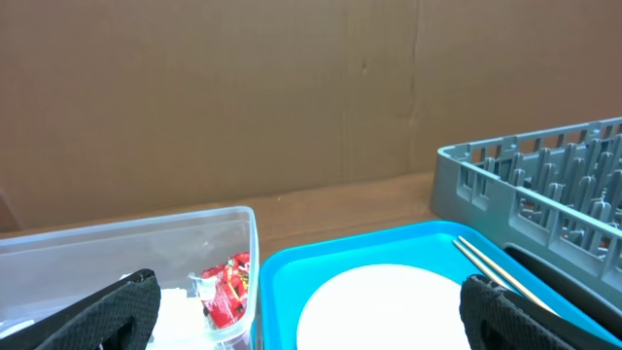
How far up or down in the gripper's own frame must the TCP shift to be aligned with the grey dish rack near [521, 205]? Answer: It's 12.3 cm down in the gripper's frame.
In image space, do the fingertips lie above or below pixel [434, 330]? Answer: The fingertips appear above pixel [434, 330] in the shot.
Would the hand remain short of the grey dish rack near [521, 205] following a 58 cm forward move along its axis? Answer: No.
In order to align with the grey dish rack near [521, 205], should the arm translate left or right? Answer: Right for the grey dish rack near [521, 205].
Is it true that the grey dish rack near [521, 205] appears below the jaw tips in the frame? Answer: No.
